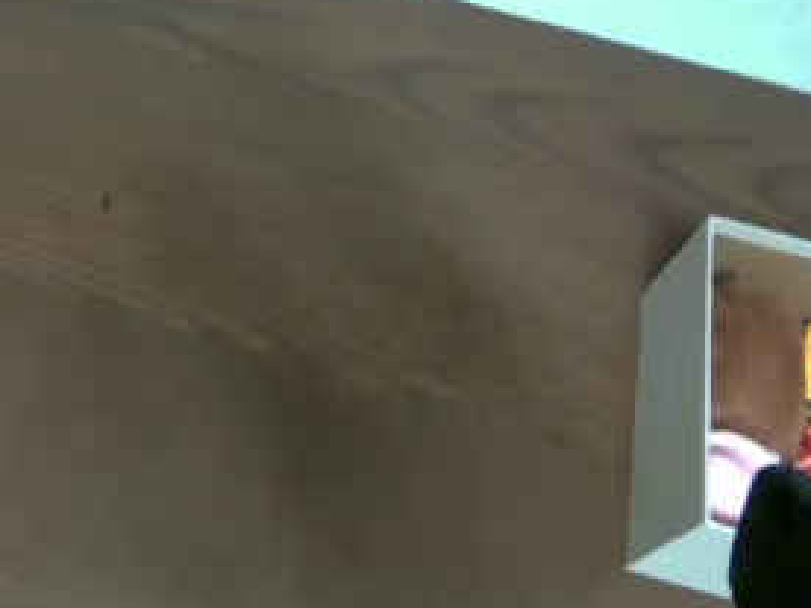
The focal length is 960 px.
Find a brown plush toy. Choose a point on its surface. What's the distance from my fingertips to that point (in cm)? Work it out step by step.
Where the fingertips would meet: at (254, 518), depth ≈ 9.5 cm
Brown plush toy: at (759, 403), depth ≈ 53.2 cm
Ahead = object depth − fingertip depth = 53.2 − 9.5 = 43.7 cm
Right of the fingertips ≈ 27.9 cm
Down from the fingertips ≈ 9.1 cm
Straight-line distance = √(ahead² + right² + down²) = √(43.7² + 27.9² + 9.1²) = 52.6 cm
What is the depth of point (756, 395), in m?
0.532
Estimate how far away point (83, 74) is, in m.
0.722
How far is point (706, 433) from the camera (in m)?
0.479
